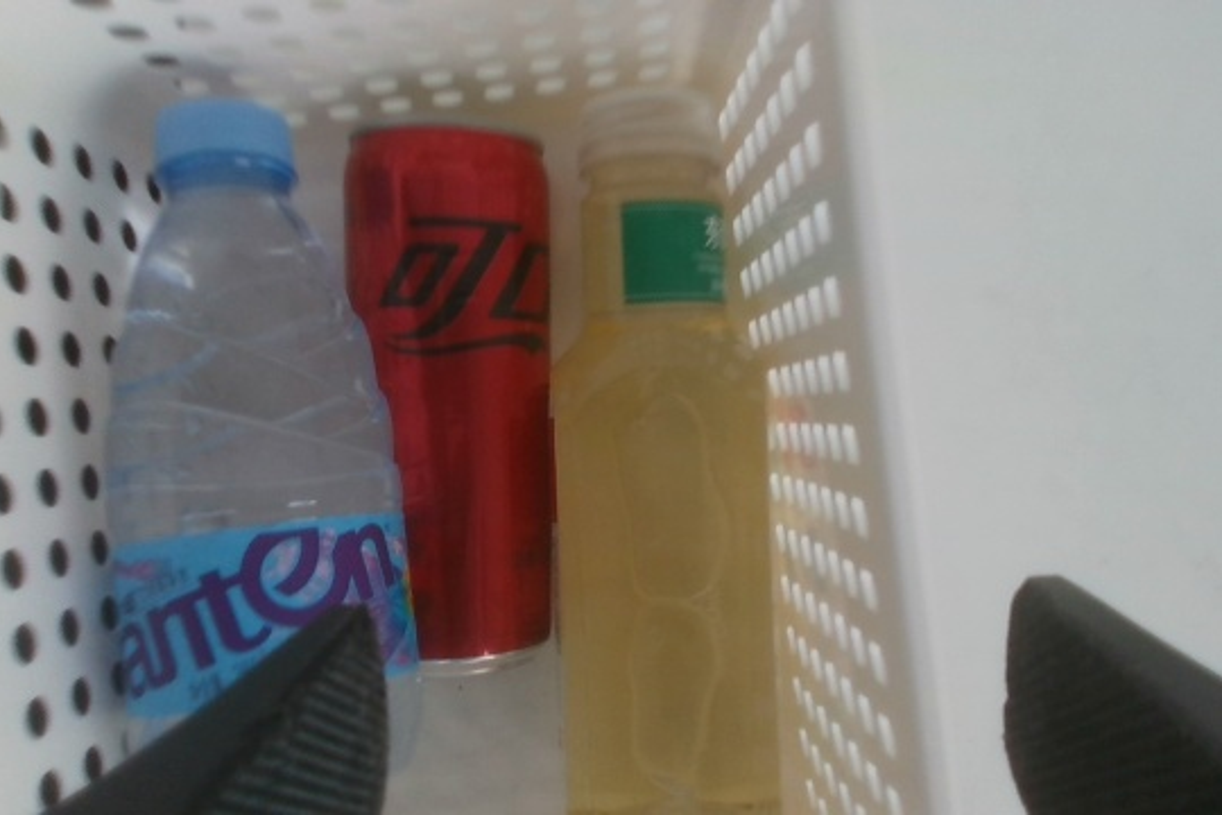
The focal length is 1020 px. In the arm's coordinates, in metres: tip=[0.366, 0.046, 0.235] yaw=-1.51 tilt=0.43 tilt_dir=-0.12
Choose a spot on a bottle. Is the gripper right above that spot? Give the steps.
Bottle: at (657, 385)
Going straight down, the gripper lands at: (646, 565)
Offset right in the image ≈ 0.005 m
Offset up in the image ≈ 0.045 m
Image right, in the arm's axes = (cos(yaw), sin(yaw)) = (cos(-1.51), sin(-1.51)) = (0.061, -0.998)
Image up, in the arm's axes = (-sin(yaw), cos(yaw)) = (0.998, 0.061)
Move = offset right * image right + offset up * image up = 0.005 * (0.061, -0.998) + 0.045 * (0.998, 0.061) = (0.045, -0.002) m
Target = tip + move = (0.366, 0.046) + (0.045, -0.002) = (0.411, 0.044) m
Length of the move = sqrt(0.045^2 + (-0.002)^2) = 0.045 m
Lined up (within 0.02 m)? 0.045 >= 0.02, so no
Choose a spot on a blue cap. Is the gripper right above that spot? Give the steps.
Blue cap: at (209, 127)
Going straight down, the gripper lands at: (646, 565)
Offset right in the image ≈ -0.102 m
Offset up in the image ≈ 0.109 m
Image right, in the arm's axes = (cos(yaw), sin(yaw)) = (cos(-1.51), sin(-1.51)) = (0.061, -0.998)
Image up, in the arm's axes = (-sin(yaw), cos(yaw)) = (0.998, 0.061)
Move = offset right * image right + offset up * image up = -0.102 * (0.061, -0.998) + 0.109 * (0.998, 0.061) = (0.103, 0.108) m
Target = tip + move = (0.366, 0.046) + (0.103, 0.108) = (0.469, 0.154) m
Length of the move = sqrt(0.103^2 + 0.108^2) = 0.149 m
Lined up (within 0.02 m)? 0.149 >= 0.02, so no
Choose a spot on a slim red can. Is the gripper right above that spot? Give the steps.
Slim red can: at (446, 204)
Going straight down, the gripper lands at: (646, 565)
Offset right in the image ≈ -0.048 m
Offset up in the image ≈ 0.093 m
Image right, in the arm's axes = (cos(yaw), sin(yaw)) = (cos(-1.51), sin(-1.51)) = (0.061, -0.998)
Image up, in the arm's axes = (-sin(yaw), cos(yaw)) = (0.998, 0.061)
Move = offset right * image right + offset up * image up = -0.048 * (0.061, -0.998) + 0.093 * (0.998, 0.061) = (0.090, 0.054) m
Target = tip + move = (0.366, 0.046) + (0.090, 0.054) = (0.456, 0.100) m
Length of the move = sqrt(0.090^2 + 0.054^2) = 0.105 m
Lined up (within 0.02 m)? 0.105 >= 0.02, so no
